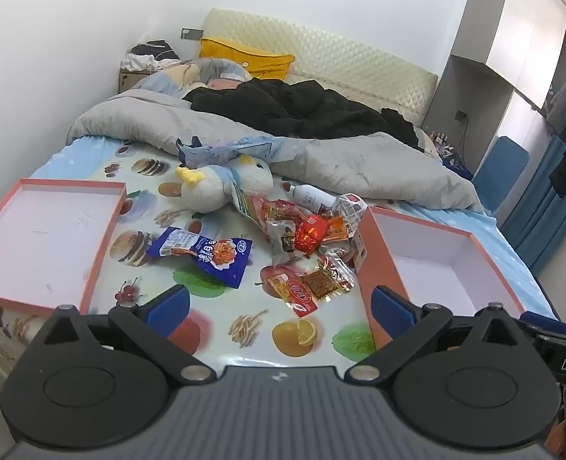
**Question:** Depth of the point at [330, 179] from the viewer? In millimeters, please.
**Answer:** 819mm

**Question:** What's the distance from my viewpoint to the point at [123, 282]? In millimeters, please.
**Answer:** 416mm

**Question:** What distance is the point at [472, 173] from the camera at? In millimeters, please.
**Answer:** 1899mm

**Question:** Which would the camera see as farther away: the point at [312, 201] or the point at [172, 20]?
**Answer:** The point at [172, 20]

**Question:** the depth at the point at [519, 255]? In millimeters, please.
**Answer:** 1932mm

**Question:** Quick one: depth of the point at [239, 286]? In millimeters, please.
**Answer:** 490mm

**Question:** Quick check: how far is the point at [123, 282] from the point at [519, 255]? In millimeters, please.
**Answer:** 2860mm

